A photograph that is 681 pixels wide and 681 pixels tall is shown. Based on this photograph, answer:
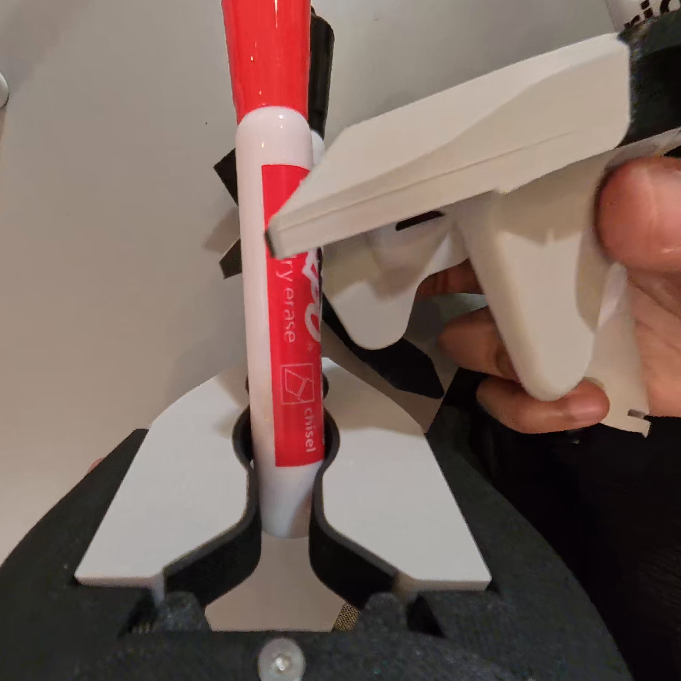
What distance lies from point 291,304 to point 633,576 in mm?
256

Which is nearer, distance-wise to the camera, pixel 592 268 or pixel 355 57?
pixel 592 268

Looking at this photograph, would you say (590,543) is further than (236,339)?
Yes

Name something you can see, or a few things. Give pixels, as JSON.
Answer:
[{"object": "red marker", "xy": [256, 245]}]

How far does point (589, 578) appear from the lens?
24.3 cm

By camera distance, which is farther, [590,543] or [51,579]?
[590,543]

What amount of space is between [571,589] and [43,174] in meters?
0.229

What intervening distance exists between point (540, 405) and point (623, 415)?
0.084 feet

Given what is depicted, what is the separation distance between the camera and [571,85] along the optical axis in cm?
6.8

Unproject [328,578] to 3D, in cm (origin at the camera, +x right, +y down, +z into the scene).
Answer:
(-0.3, 4.5, 7.0)

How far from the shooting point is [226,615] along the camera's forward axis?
0.196m

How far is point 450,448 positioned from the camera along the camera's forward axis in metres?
0.091

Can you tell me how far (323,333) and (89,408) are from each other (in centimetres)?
12.2

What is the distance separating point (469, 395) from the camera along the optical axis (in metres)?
0.304

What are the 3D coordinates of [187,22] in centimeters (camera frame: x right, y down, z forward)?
(-7.0, -13.7, 18.8)

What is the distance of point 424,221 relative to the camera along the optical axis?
0.151 metres

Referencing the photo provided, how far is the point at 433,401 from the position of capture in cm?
22.7

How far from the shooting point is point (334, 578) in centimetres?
6.9
